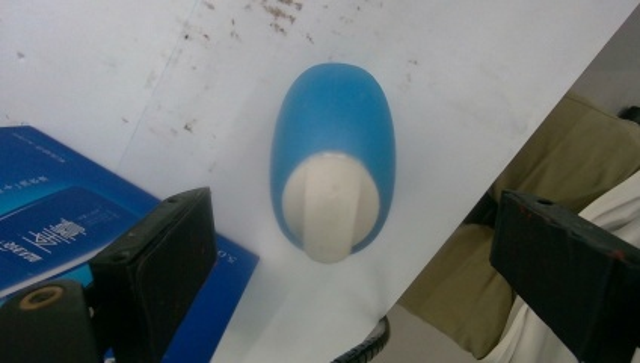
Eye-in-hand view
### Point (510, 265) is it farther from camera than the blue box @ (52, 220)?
no

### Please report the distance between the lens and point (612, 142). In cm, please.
About 37.1 centimetres from the camera.

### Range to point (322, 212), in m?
Estimated at 0.099 metres.

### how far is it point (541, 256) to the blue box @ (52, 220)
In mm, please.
They're about 267 millimetres apart.

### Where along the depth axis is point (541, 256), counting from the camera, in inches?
Estimated at 3.1 inches.

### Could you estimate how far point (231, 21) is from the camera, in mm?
Maybe 268 millimetres.

